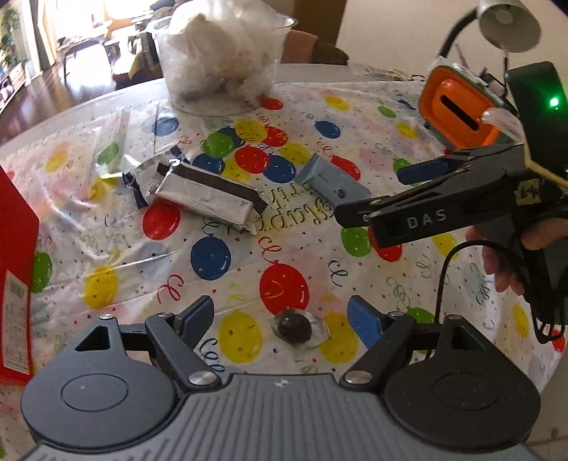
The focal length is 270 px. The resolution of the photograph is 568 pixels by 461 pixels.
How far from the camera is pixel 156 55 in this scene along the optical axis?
1.315 metres

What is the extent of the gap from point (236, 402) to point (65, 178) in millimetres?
386

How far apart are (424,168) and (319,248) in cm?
13.0

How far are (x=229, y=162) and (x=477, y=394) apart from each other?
1.053ft

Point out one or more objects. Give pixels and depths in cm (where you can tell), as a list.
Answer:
- grey-blue packet (332, 179): 29.6 cm
- silver snack bar (209, 195): 25.3 cm
- desk lamp (507, 21)
- clear wrapper (296, 329)
- balloon-print tablecloth (248, 255): 25.1 cm
- red cardboard box (17, 248)

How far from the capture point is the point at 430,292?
0.250m

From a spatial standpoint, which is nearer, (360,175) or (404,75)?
(360,175)

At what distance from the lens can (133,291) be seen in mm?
213

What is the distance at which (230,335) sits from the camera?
0.680 feet

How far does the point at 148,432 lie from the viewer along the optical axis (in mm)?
39

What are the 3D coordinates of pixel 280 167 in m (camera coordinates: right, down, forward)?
(0.000, -0.085, 0.323)

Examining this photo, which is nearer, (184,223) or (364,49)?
(184,223)

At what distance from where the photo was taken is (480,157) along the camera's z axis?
156mm

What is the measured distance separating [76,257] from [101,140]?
20.6cm

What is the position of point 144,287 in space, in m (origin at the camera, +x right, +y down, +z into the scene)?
(-0.124, 0.046, 0.217)

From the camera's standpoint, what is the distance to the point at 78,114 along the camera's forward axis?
14.25 inches

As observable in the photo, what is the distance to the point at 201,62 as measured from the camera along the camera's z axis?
12.27 inches

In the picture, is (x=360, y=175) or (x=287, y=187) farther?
(x=360, y=175)
